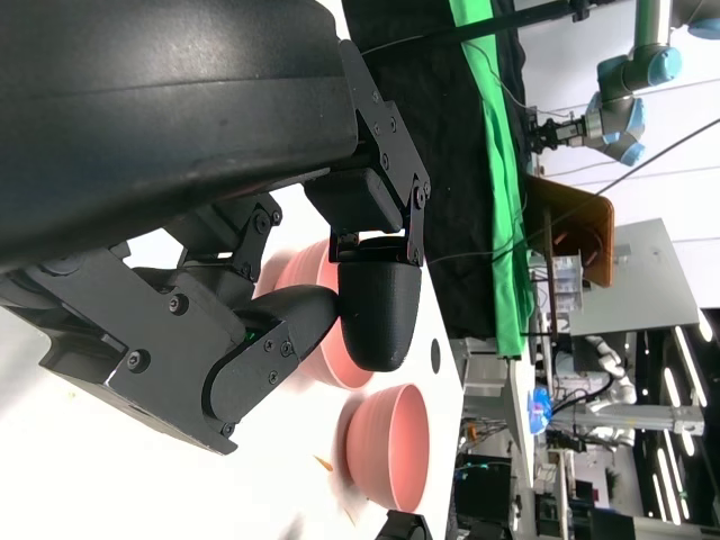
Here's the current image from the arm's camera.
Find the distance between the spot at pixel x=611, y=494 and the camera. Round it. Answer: 4.2 metres
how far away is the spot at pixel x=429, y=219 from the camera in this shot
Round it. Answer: 1.0 metres
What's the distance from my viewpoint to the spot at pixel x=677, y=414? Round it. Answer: 2.5 metres
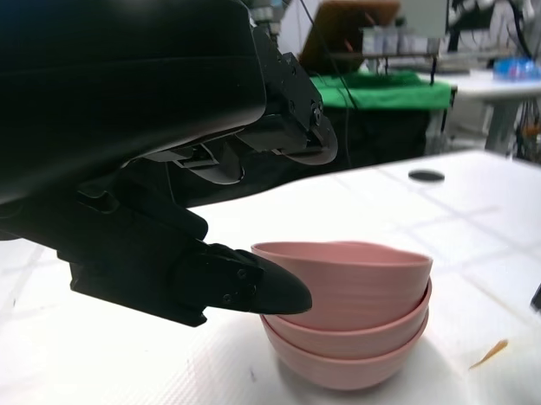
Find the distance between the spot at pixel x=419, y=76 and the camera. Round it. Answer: 1.1 metres
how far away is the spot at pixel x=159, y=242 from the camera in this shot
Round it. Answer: 0.1 metres
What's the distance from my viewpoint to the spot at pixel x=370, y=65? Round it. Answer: 1.2 metres
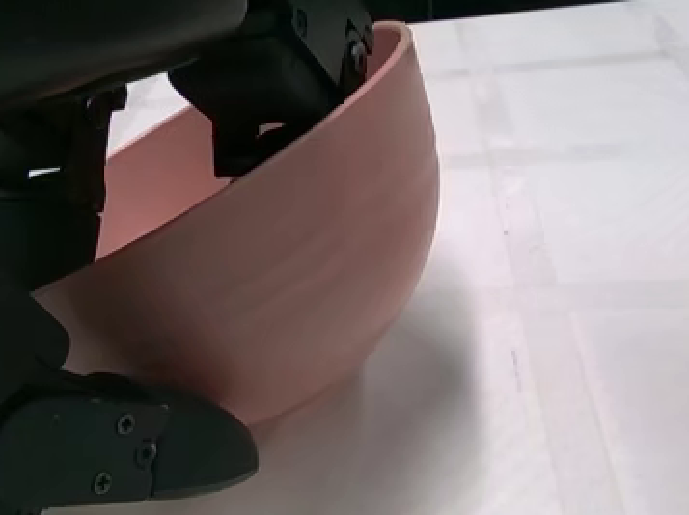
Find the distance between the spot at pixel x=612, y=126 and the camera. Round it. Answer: 0.3 metres
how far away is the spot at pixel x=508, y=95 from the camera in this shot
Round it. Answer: 0.4 metres
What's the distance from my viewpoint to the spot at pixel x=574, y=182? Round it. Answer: 0.3 metres
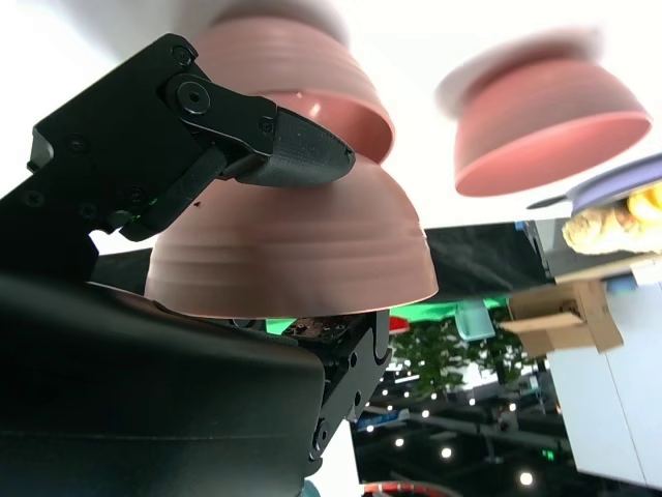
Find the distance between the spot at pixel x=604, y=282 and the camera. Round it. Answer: 1.8 metres
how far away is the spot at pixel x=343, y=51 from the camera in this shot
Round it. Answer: 0.2 metres
